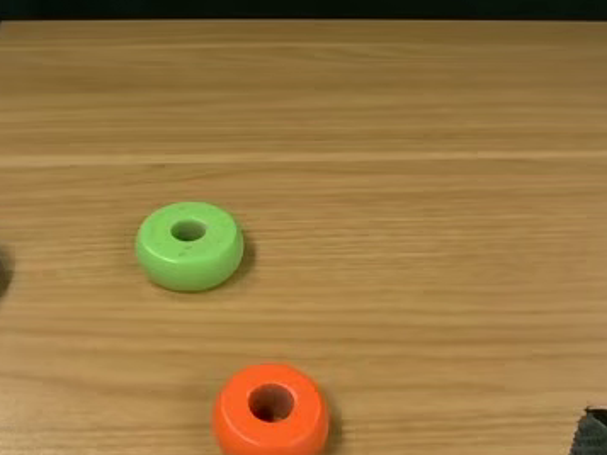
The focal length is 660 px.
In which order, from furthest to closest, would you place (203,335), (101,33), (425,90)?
(101,33)
(425,90)
(203,335)

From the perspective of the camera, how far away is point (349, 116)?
46.2cm

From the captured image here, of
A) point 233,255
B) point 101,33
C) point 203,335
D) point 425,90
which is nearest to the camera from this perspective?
point 203,335

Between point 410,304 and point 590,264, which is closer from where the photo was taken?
point 410,304

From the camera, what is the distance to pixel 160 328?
299mm

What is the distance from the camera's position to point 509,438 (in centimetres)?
26.7

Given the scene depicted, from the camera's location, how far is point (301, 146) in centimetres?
42.8

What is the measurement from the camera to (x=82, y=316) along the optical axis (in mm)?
301

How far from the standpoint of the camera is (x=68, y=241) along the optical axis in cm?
34.1

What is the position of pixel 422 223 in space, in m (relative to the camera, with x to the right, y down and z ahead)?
(0.065, -0.003, 0.371)

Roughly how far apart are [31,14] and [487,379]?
0.63m

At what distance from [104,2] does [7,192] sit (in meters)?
0.40

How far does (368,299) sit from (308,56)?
0.28 m

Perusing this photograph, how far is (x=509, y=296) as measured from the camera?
0.33 metres

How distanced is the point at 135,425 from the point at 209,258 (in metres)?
0.09

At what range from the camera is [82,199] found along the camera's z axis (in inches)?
14.55

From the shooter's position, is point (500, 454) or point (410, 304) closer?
point (500, 454)

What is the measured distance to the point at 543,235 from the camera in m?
0.37

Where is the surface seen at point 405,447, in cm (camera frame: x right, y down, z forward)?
(3.9, 8.5, 26.1)

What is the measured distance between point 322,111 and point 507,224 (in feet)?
0.51

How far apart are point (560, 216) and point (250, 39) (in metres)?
0.30

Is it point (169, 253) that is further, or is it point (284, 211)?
point (284, 211)

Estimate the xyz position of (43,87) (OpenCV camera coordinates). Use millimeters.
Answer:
(-193, -104, 472)
